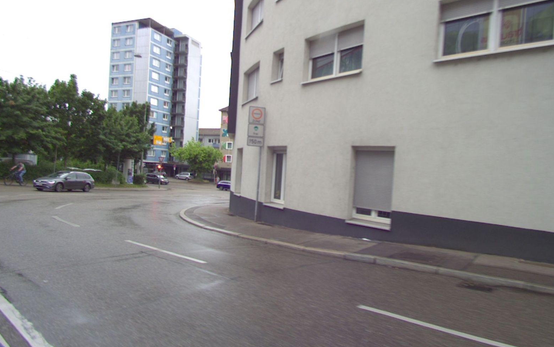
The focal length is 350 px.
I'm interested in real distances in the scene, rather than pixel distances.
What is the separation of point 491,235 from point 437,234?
1.02 metres

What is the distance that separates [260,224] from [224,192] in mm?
31945

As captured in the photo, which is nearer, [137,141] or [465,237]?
[465,237]

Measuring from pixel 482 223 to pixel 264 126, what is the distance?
7.52m

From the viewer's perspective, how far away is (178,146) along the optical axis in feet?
229

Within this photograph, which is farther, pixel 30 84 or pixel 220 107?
pixel 220 107

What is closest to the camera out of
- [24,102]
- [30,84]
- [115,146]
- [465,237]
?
[465,237]

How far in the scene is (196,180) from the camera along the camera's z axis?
229 ft

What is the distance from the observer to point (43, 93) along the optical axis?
34.0 m

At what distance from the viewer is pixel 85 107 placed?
1344 inches

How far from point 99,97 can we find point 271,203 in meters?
32.0

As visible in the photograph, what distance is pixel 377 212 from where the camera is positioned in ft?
30.5

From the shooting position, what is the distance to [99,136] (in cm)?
3651

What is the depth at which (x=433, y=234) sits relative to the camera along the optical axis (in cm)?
802

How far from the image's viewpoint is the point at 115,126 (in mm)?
38974

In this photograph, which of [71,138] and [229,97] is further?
[71,138]

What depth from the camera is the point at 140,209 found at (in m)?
16.9

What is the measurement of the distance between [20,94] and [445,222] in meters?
34.9

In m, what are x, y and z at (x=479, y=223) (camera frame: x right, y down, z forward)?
(4.23, 1.02, 7.42)

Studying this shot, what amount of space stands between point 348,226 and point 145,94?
244 ft

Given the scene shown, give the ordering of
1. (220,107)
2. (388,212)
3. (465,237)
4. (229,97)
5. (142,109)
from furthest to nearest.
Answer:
(220,107), (142,109), (229,97), (388,212), (465,237)

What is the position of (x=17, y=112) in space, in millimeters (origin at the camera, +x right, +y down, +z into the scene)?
(-20732, -4743, 27979)

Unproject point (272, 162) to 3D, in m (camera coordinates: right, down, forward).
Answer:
(-0.14, -0.39, 12.58)
